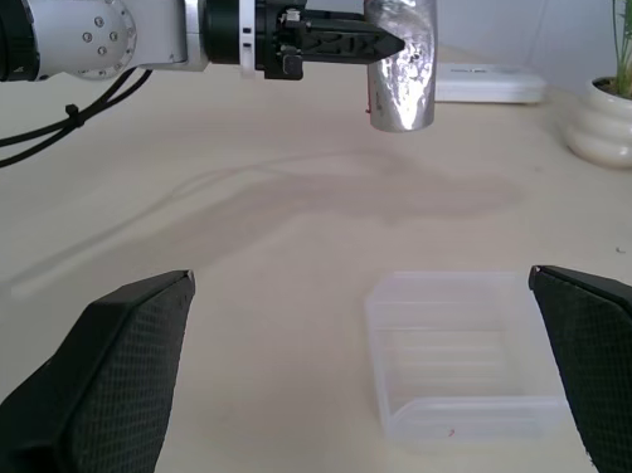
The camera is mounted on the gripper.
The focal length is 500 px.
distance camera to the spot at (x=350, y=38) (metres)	0.363
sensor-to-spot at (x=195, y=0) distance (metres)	0.346
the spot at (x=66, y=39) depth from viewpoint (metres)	0.307
